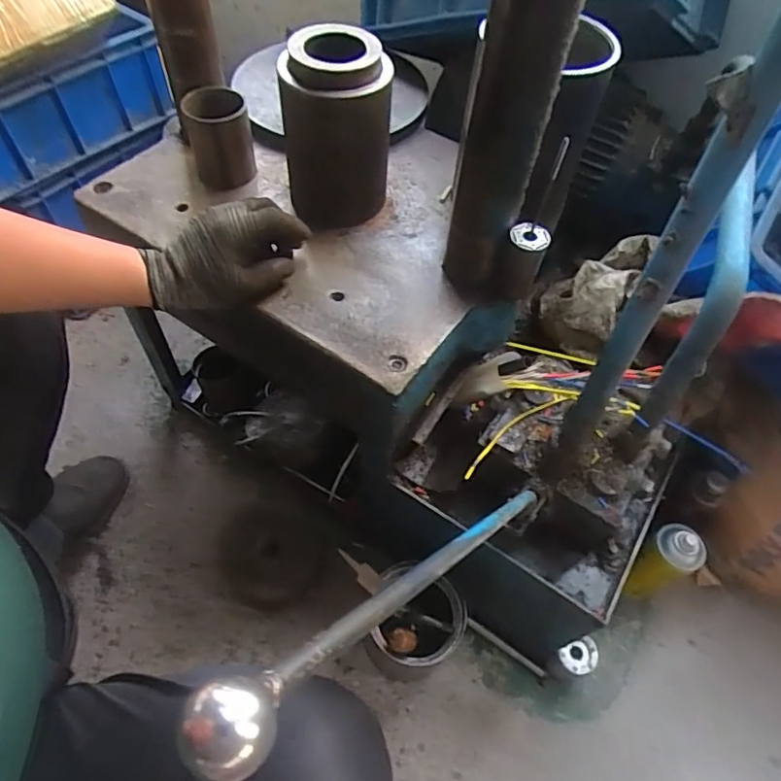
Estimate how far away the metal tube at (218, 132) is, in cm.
65.0
